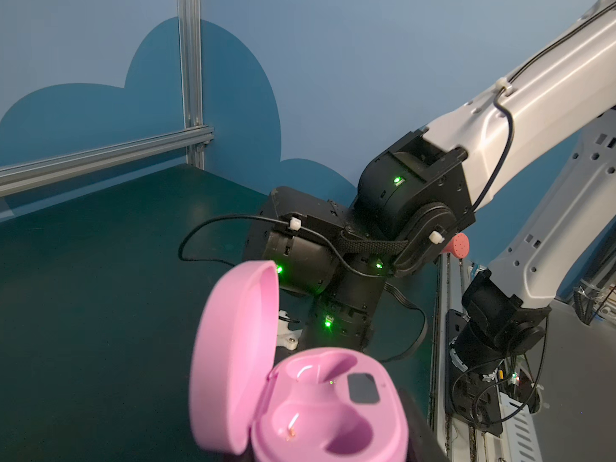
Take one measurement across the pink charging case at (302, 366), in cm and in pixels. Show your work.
Real size ≈ 5.2 cm
Edges: (191, 366), (382, 366)
Size in the image = 382 - 191 = 191 px
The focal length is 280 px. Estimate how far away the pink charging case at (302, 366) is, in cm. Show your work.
Distance from the camera = focal length * real size / size in the image = 280 * 5.2 / 191 = 7.6 cm
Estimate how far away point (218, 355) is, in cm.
6.2
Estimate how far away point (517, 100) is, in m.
0.196
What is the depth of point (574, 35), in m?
0.203
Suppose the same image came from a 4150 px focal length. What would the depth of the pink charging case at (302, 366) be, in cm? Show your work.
Distance from the camera = focal length * real size / size in the image = 4150 * 5.2 / 191 = 113.0 cm
